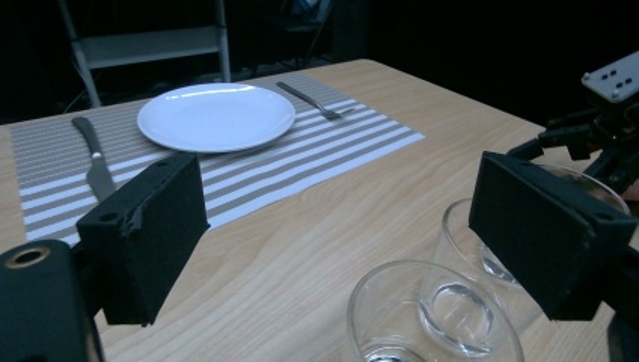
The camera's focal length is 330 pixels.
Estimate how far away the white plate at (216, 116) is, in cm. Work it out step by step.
Actual size ≈ 19.7 cm
Edge pixels: (137, 117), (294, 117)
Apparent size = 294 − 137 = 157 px
Depth = focal length × actual size ÷ apparent size = 330 × 19.7 ÷ 157 = 41.4 cm
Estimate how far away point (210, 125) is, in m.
0.43
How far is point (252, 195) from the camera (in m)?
0.33
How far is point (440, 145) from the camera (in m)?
0.45
